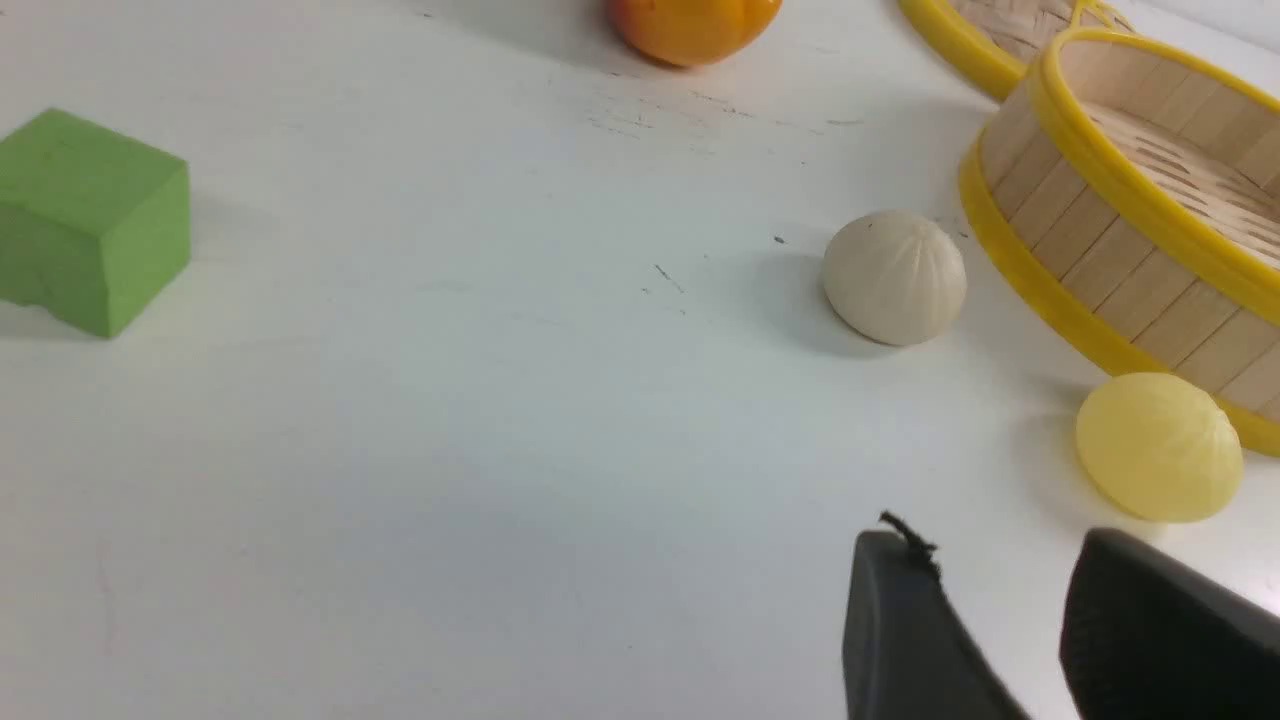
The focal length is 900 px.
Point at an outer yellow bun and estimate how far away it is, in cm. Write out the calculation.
Location: (1157, 441)
Endpoints: (1159, 374), (1159, 521)
Apparent size = 521 − 374 = 147 px
Physical size ≈ 5.0 cm
Distance from the camera = focal length × physical size ÷ apparent size = 900 × 5.0 ÷ 147 = 30.6 cm
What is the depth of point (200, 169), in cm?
26.9
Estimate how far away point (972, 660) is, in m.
0.09
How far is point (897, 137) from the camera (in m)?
0.45
